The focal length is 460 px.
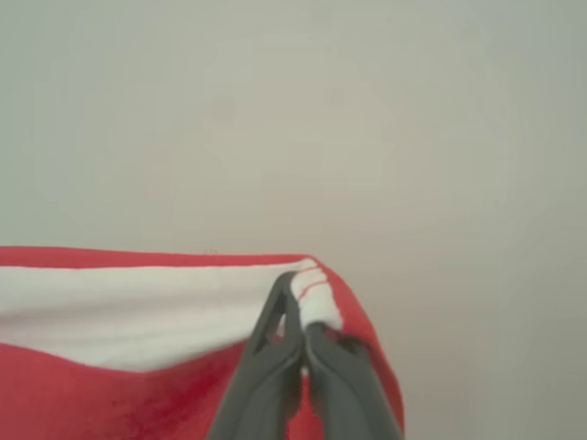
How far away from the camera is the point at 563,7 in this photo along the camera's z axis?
301 mm

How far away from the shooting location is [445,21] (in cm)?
33.6

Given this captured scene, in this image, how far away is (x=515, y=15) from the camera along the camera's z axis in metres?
0.315

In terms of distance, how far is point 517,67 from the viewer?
0.318m

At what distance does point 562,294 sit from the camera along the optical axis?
0.357m
